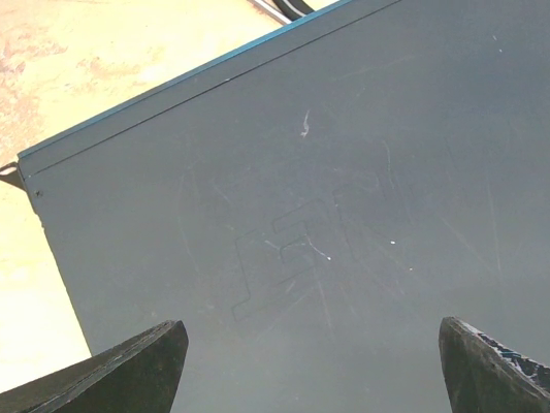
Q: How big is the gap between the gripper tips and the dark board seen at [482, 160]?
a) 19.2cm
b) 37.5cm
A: a) 19.2cm
